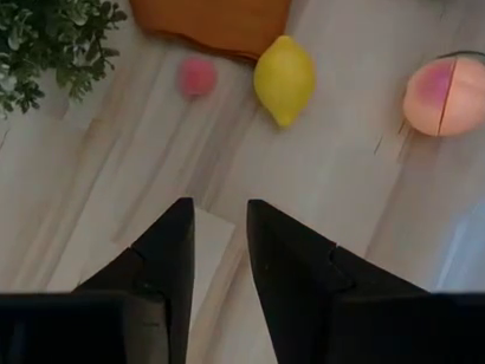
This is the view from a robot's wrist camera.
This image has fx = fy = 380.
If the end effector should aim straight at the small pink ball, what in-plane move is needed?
Left 0.004 m, up 0.013 m.
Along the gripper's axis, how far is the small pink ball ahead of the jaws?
0.193 m.
